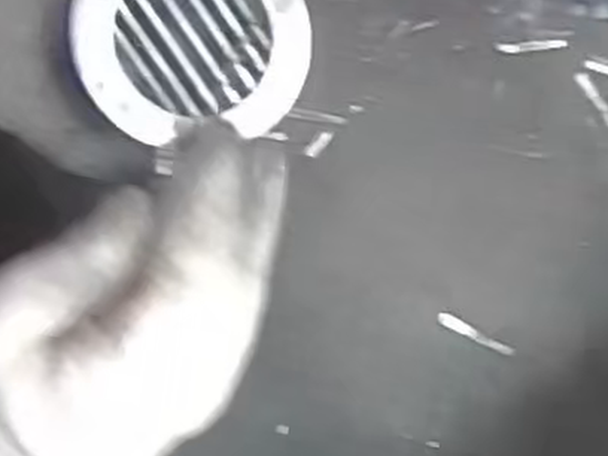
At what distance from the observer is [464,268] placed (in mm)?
504

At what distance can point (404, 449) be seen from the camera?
18.68 inches

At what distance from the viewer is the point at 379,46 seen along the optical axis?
54.2 cm

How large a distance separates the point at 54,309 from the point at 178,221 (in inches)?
2.20

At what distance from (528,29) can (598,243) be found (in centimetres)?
12.3

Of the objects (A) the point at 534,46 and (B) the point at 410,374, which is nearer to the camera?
(B) the point at 410,374

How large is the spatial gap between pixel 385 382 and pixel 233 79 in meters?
0.164

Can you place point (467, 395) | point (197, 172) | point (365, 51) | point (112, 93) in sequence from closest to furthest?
point (197, 172) < point (112, 93) < point (467, 395) < point (365, 51)

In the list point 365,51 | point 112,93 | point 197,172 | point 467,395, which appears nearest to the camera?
point 197,172

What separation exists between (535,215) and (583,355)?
75 millimetres

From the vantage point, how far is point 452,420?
1.573 ft

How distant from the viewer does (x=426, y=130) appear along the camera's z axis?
531 mm

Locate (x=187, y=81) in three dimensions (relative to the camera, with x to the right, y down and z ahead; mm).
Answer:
(-43, -55, 404)

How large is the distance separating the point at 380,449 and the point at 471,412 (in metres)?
0.046

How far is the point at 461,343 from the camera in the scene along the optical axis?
49.1 cm

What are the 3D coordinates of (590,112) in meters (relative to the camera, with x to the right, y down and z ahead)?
(0.149, -0.060, 0.534)

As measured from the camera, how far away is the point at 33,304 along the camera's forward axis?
0.366 m

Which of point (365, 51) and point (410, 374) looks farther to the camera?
point (365, 51)

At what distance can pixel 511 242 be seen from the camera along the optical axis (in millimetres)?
511

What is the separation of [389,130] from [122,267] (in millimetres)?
214

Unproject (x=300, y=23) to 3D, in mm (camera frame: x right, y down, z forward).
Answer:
(-1, -79, 412)

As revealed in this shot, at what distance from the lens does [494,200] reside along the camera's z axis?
519 millimetres

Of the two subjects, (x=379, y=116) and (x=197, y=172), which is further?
(x=379, y=116)
